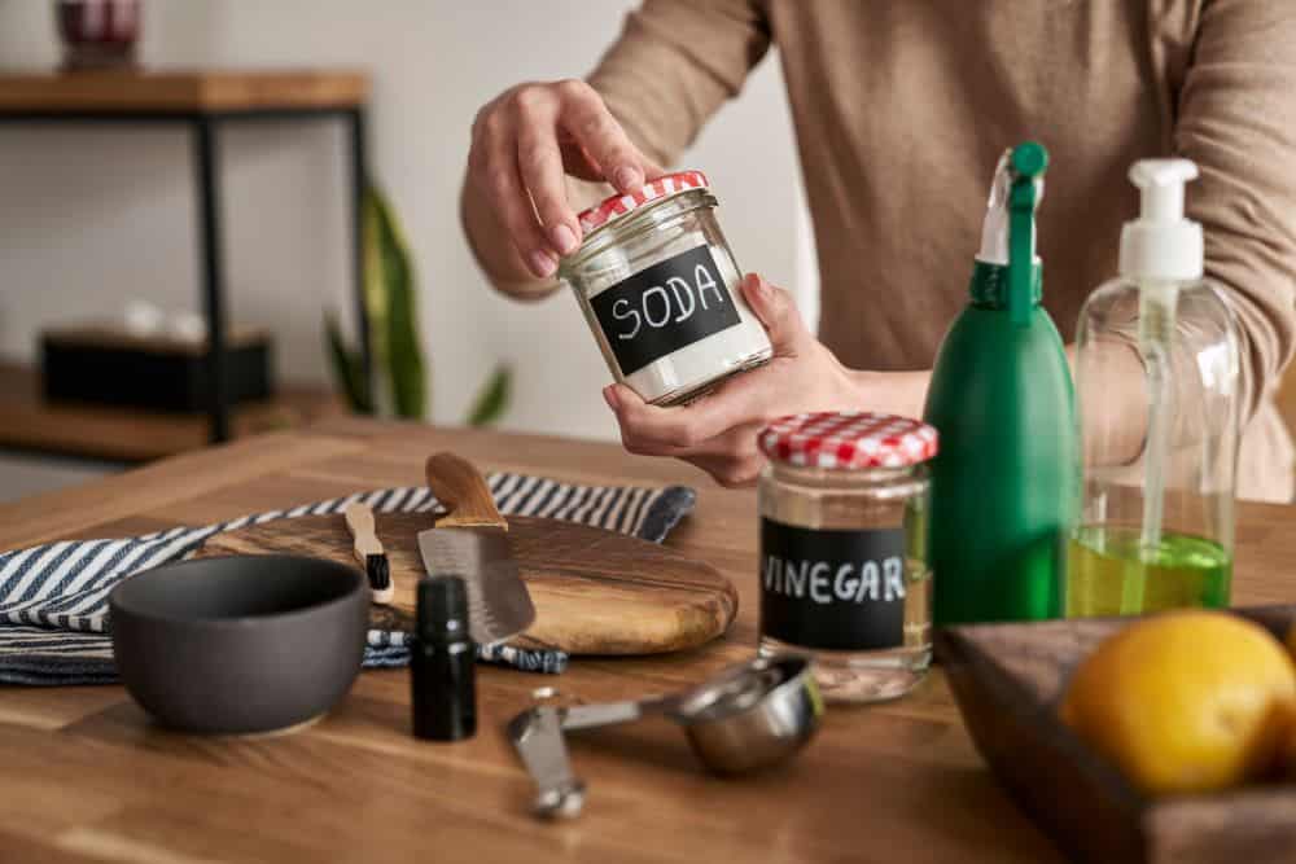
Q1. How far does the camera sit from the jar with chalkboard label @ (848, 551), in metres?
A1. 0.991 metres

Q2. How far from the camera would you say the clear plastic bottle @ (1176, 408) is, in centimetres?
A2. 105.3 centimetres

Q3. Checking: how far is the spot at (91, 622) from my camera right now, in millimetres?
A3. 1127 millimetres

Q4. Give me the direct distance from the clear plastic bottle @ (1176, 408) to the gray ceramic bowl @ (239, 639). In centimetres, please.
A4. 40.9 centimetres

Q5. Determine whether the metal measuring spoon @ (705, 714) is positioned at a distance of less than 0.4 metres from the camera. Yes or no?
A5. no

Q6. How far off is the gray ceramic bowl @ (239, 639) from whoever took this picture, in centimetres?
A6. 96.5 centimetres

